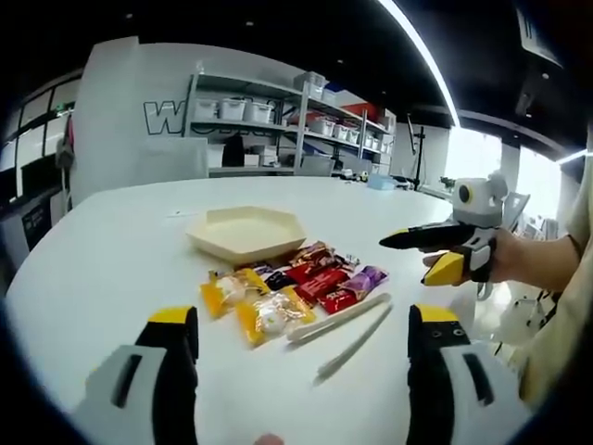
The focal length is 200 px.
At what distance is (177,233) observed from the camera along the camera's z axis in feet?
1.10

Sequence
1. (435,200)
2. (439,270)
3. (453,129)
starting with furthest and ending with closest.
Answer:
1. (453,129)
2. (435,200)
3. (439,270)

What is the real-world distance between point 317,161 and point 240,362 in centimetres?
251.6

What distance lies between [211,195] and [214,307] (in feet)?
1.84

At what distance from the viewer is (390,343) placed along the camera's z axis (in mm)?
156

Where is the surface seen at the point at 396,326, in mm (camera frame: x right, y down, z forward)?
(108, 117, 178)

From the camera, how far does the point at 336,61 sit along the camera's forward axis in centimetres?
238.8

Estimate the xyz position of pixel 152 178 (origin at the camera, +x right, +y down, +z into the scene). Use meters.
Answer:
(-0.857, -0.257, 0.873)

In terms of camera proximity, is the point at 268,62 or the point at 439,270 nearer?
the point at 439,270

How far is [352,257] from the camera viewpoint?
313 mm

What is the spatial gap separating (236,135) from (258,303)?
2.65 meters

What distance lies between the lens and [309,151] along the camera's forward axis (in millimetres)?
3261

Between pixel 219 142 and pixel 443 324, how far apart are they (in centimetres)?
283.0

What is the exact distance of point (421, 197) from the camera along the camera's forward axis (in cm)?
123.9

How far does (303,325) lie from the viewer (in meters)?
0.17

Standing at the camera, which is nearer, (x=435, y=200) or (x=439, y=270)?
(x=439, y=270)

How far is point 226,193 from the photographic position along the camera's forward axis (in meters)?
0.69

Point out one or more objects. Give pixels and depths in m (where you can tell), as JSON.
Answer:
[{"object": "white bench", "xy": [110, 240]}, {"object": "wrapped snacks", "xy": [292, 287], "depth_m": 0.226}, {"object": "tray", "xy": [246, 231], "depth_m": 0.376}]
